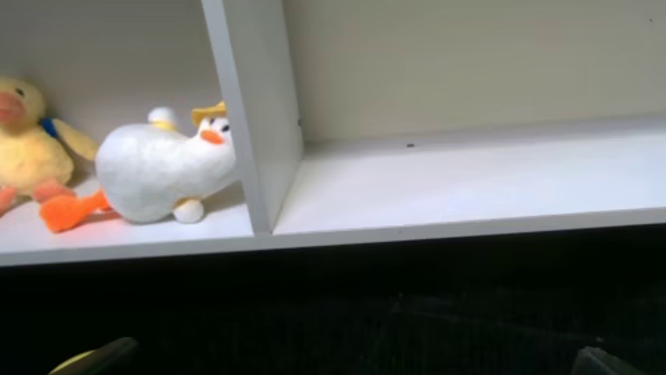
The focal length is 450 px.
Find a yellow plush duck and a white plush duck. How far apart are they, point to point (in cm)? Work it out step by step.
Yellow plush duck: pixel (21, 147), depth ≈ 39.4 cm
White plush duck: pixel (165, 169), depth ≈ 32.3 cm
Gap across the image ≈ 16.3 cm
Depth gap = 39.4 - 32.3 = 7.1 cm
Total distance = sqrt(gap across the image^2 + depth gap^2) = sqrt(16.3^2 + 7.1^2) = 17.8 cm
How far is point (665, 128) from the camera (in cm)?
42.8
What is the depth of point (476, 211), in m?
0.32
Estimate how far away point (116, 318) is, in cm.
39.6
